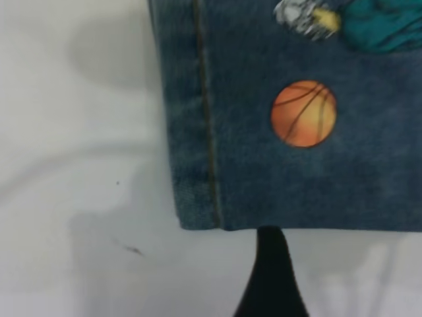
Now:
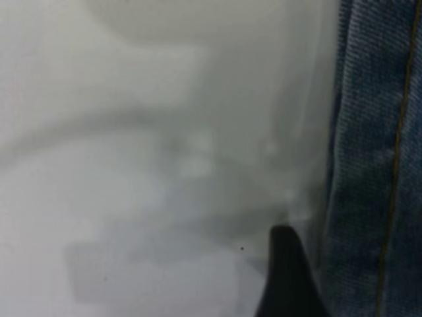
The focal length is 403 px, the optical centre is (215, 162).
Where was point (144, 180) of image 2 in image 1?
[48, 147]
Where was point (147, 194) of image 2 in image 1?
[51, 158]
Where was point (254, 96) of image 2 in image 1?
[122, 78]
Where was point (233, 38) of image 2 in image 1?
[100, 39]
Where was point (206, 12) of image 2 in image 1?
[78, 23]
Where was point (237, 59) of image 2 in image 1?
[104, 53]
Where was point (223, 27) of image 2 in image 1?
[92, 32]
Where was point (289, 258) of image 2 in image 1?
on the gripper
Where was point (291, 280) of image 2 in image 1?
on the gripper
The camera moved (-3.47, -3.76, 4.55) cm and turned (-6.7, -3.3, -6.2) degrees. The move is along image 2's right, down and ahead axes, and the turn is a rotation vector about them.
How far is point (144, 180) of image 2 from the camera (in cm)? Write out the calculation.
Match in image 1: (48, 147)
Lens distortion: small
With the camera's turn undone = (48, 147) rotated by (6.7, 3.3, 6.2) degrees = (78, 84)
Parallax in y = 84 − 180 = -96 px
Pixels from centre = 84 − 162 = -78 px
Depth = (focal length × move down − pixels from centre × move ahead) / parallax = (403 × (-3.76) − (-78) × 4.55) / (-96) = (-1515.28 − (-354.9)) / (-96) = -1160.38 / (-96) = 12.1 cm
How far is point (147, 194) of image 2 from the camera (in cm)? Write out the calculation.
Match in image 1: (51, 158)
Lens distortion: small
With the camera's turn undone = (51, 158) rotated by (6.7, 3.3, 6.2) degrees = (80, 95)
Parallax in y = 95 − 194 = -99 px
Pixels from centre = 95 − 162 = -67 px
Depth = (focal length × move down − pixels from centre × move ahead) / parallax = (403 × (-3.76) − (-67) × 4.55) / (-99) = (-1515.28 − (-304.85)) / (-99) = -1210.43 / (-99) = 12.2 cm
